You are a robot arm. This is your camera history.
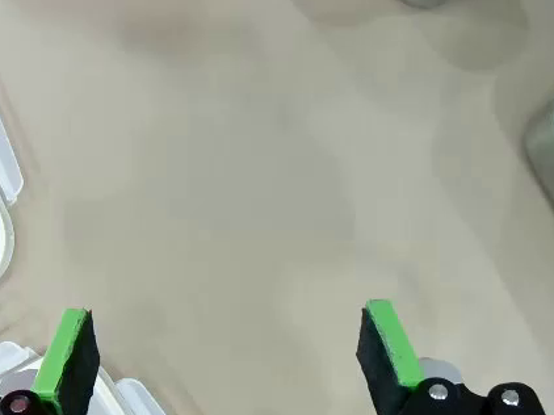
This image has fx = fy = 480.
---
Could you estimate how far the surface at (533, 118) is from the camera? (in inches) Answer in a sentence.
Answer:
Seen from the camera, the surface at (533, 118) lies at a depth of 10.1in.
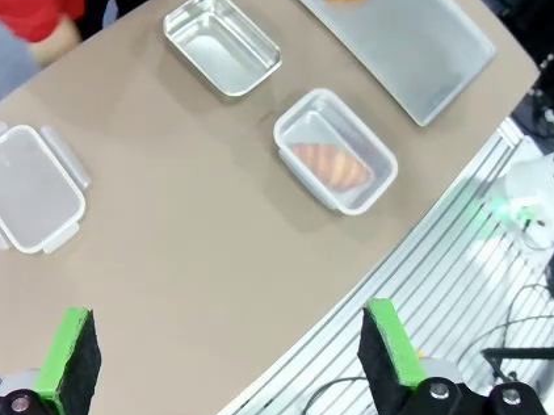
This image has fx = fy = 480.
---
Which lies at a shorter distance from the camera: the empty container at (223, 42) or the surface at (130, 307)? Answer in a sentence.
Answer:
In the depth comparison of the empty container at (223, 42) and the surface at (130, 307), the closer one is the surface at (130, 307).
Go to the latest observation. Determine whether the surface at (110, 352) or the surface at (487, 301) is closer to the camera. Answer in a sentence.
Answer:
Of the surface at (110, 352) and the surface at (487, 301), the shallower in depth is the surface at (110, 352).
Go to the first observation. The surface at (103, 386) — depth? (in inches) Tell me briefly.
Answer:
From the lens, the surface at (103, 386) is about 9.6in away.
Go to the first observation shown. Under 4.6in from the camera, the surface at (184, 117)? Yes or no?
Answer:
no
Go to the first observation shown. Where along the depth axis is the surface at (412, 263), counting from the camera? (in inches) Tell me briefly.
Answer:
The camera is separated from the surface at (412, 263) by 9.8in.
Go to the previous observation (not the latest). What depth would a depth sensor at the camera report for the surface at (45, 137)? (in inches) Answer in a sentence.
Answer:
The camera sees the surface at (45, 137) at a depth of 10.1in.
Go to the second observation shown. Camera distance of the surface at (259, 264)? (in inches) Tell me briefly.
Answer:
From the lens, the surface at (259, 264) is about 28.3in away.
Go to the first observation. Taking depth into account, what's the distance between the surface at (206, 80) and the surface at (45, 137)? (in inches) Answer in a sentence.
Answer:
The real-world distance between the surface at (206, 80) and the surface at (45, 137) is approximately 4.0in.
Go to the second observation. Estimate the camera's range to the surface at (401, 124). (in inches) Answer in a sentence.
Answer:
Relative to the camera, the surface at (401, 124) sits at a depth of 32.8in.
